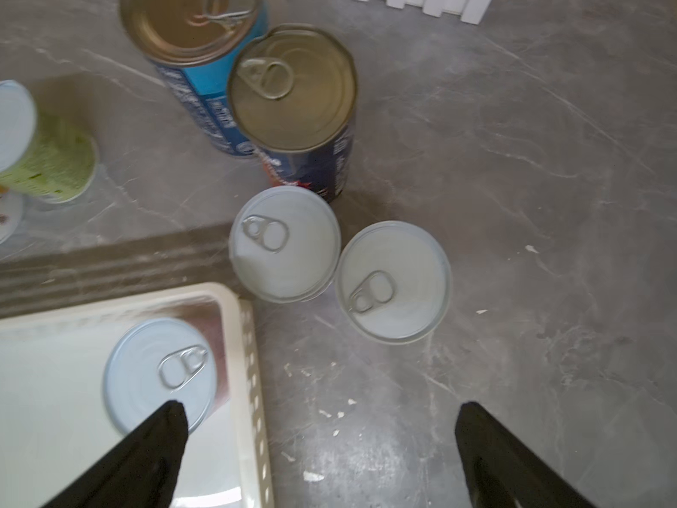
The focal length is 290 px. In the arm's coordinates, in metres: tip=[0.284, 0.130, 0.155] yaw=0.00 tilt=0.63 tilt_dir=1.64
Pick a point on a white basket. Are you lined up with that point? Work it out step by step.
White basket: pixel (5, 426)
Going straight down, the gripper lands at: (326, 348)
Error right in the picture ≈ -0.272 m
Error up in the picture ≈ -0.062 m
Picture right, in the arm's axes = (cos(yaw), sin(yaw)) = (cos(0.00), sin(0.00)) = (1.000, 0.000)
Picture up, in the arm's axes = (-sin(yaw), cos(yaw)) = (0.000, 1.000)
Move = error right × picture right + error up × picture up = -0.272 × (1.000, 0.000) + (-0.062) × (0.000, 1.000) = (-0.272, -0.062) m
Goal = tip + move = (0.284, 0.130) + (-0.272, -0.062) = (0.012, 0.068) m
Distance to move = √((-0.272)² + (-0.062)²) = 0.279 m
Lined up (within 0.02 m)? 0.279 ≥ 0.02, so no
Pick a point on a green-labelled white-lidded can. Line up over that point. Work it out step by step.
Green-labelled white-lidded can: pixel (2, 141)
Going straight down, the gripper lands at: (326, 348)
Error right in the picture ≈ -0.245 m
Error up in the picture ≈ 0.146 m
Picture right, in the arm's axes = (cos(yaw), sin(yaw)) = (cos(0.00), sin(0.00)) = (1.000, 0.000)
Picture up, in the arm's axes = (-sin(yaw), cos(yaw)) = (0.000, 1.000)
Move = error right × picture right + error up × picture up = -0.245 × (1.000, 0.000) + 0.146 × (0.000, 1.000) = (-0.245, 0.146) m
Goal = tip + move = (0.284, 0.130) + (-0.245, 0.146) = (0.039, 0.276) m
Distance to move = √((-0.245)² + 0.146²) = 0.285 m
Lined up already (within 0.02 m)? 0.285 ≥ 0.02, so no
